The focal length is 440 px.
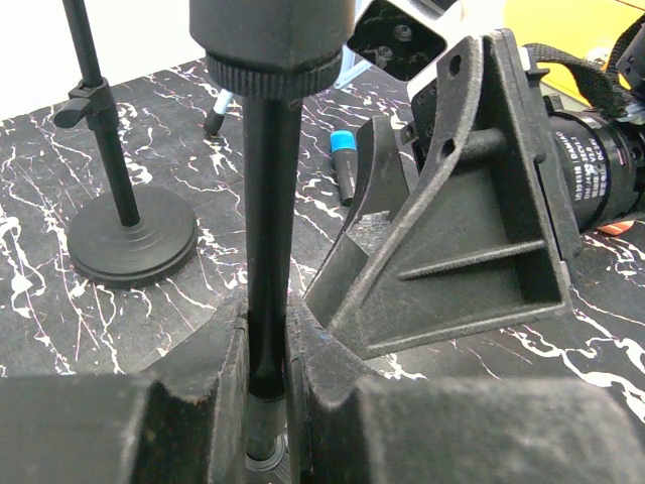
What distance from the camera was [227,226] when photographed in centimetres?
39.8

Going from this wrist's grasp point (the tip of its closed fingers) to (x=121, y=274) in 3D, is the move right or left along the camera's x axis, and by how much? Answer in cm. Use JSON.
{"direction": "left", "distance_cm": 14.1}

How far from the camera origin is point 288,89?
0.065m

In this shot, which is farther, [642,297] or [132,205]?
[642,297]

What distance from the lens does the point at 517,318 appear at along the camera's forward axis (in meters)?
0.151

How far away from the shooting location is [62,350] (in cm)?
29.5

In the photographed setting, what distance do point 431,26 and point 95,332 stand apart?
0.962 feet

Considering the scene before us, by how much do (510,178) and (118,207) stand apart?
295 millimetres

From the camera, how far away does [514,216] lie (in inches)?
6.20

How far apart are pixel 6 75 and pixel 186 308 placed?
0.381 m

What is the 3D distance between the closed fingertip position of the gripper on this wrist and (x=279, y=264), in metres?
0.054

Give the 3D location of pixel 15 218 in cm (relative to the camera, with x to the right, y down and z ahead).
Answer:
(-28.3, -2.2, 37.1)

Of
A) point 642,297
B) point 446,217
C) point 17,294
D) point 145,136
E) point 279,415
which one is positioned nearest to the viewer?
point 279,415

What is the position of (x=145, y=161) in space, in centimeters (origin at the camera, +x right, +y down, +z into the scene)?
(-18.8, -8.5, 44.6)

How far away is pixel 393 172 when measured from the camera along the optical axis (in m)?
0.211

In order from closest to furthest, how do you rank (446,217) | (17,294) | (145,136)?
(446,217) < (17,294) < (145,136)

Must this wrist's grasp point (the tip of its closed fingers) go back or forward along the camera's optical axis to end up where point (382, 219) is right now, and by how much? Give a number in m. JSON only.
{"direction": "forward", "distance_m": 0.053}

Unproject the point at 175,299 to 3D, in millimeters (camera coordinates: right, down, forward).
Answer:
(-117, 46, 337)

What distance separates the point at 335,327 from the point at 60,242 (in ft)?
1.054

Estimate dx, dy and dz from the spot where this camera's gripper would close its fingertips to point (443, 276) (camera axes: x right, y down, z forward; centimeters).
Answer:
(6.0, -0.7, 0.6)

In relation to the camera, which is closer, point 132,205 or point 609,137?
point 609,137

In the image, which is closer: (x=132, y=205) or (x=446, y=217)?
(x=446, y=217)

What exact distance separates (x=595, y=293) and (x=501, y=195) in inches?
11.78

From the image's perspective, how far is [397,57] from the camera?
217mm

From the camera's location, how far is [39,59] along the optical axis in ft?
1.584

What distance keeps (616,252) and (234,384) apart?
46.0 cm

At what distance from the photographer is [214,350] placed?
87 millimetres
